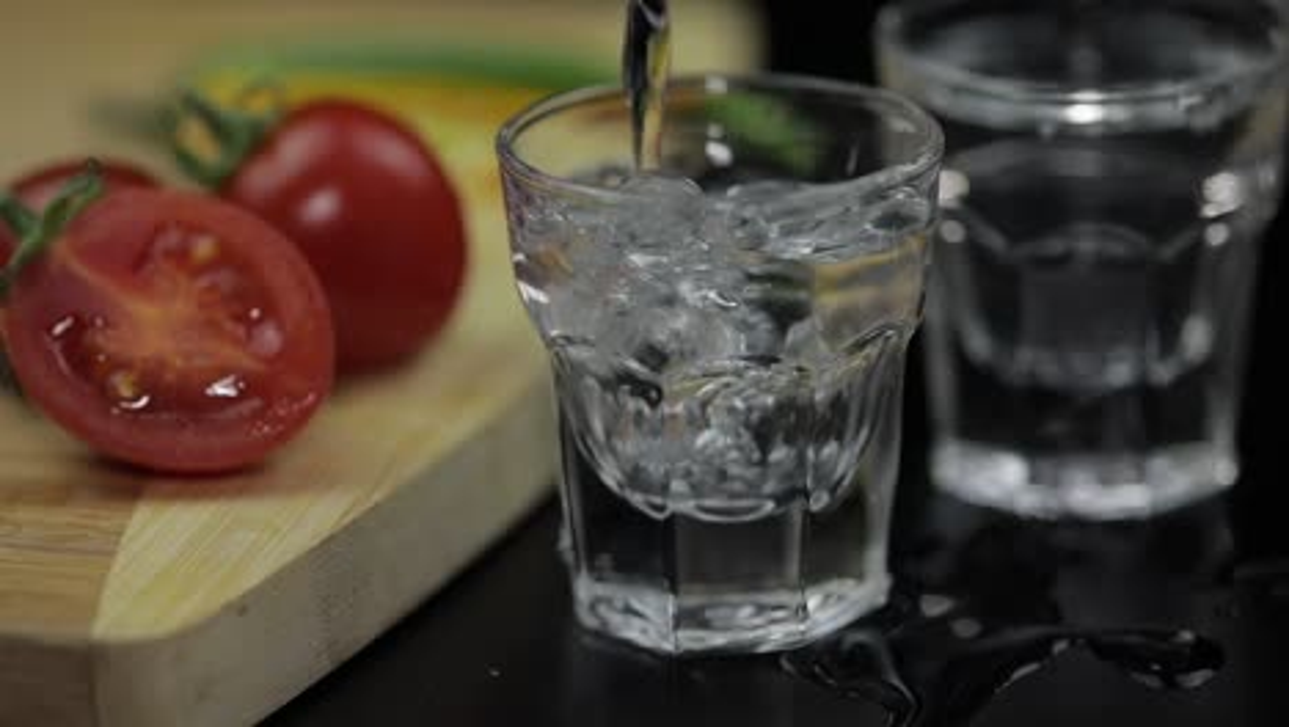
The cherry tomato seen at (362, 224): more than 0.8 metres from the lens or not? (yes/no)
no
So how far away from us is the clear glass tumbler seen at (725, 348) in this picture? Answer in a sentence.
Measured from the camera, the clear glass tumbler seen at (725, 348) is 0.425 metres away.
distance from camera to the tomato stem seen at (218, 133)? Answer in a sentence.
The tomato stem seen at (218, 133) sits 0.483 metres from the camera.
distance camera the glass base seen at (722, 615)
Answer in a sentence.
Along the camera's viewing axis, the glass base seen at (722, 615) is 0.435 metres out.
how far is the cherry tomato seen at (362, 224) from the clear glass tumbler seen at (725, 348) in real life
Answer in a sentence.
The straight-line distance between the clear glass tumbler seen at (725, 348) and the cherry tomato seen at (362, 224) is 0.070 metres.
